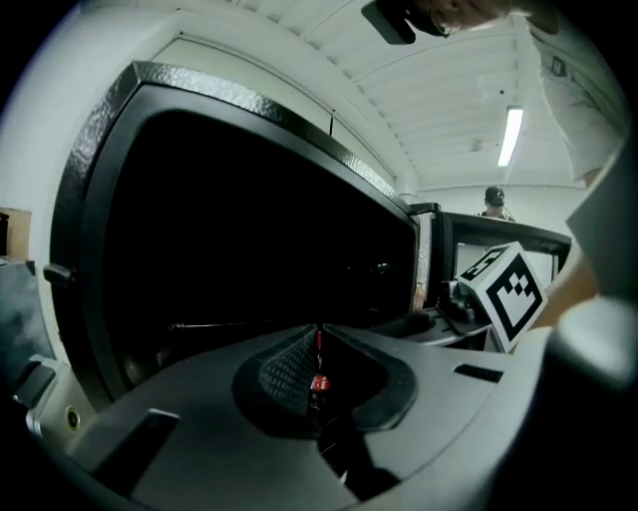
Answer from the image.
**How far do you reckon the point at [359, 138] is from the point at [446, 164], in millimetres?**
Approximately 1856 mm.

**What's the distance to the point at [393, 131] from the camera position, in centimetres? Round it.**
Approximately 170 cm.

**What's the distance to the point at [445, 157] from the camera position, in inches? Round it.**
Approximately 74 in.

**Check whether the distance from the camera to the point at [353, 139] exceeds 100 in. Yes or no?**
No.

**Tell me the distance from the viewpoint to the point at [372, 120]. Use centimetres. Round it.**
Approximately 144 cm.

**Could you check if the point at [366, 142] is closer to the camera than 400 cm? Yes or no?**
Yes.

